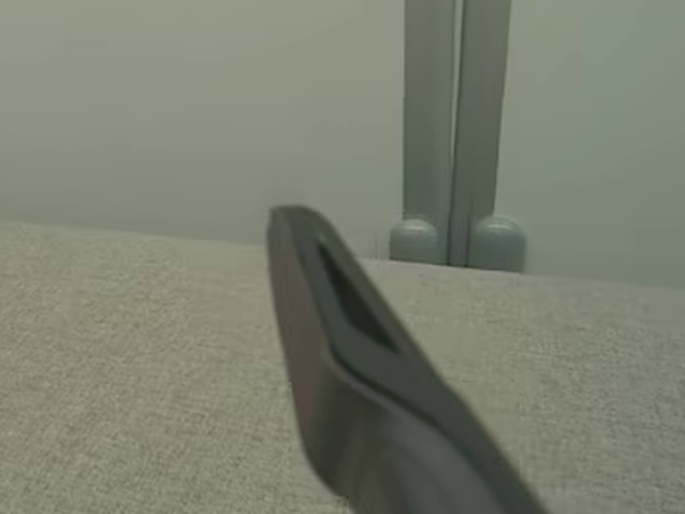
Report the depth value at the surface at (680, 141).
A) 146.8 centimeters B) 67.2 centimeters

B

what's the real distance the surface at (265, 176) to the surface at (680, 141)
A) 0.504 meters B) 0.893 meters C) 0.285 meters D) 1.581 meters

C

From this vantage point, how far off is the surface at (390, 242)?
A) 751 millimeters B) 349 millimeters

A

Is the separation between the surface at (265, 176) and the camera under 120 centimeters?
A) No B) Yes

B

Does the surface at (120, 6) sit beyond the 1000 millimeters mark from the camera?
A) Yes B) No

B

